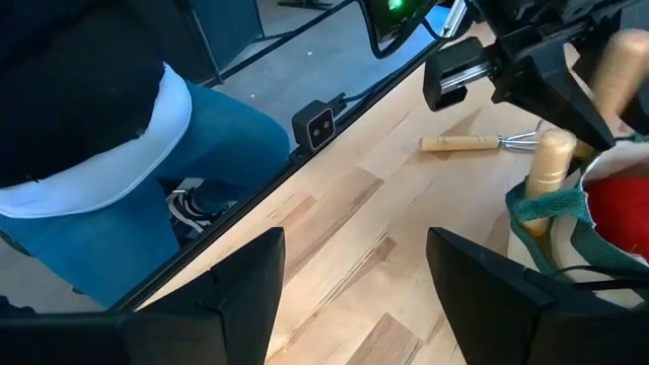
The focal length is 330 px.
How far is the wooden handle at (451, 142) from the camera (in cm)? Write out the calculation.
Physical size ≈ 9.4 cm
Edges: (420, 144), (498, 141)
Size in the image = sqrt((498 - 420)^2 + (144 - 141)^2) = 78 px
Distance = focal length * physical size / size in the image = 330 * 9.4 / 78 = 39.8 cm
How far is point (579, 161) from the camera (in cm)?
21.0
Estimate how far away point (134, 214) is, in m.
0.62
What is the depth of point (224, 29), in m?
2.00
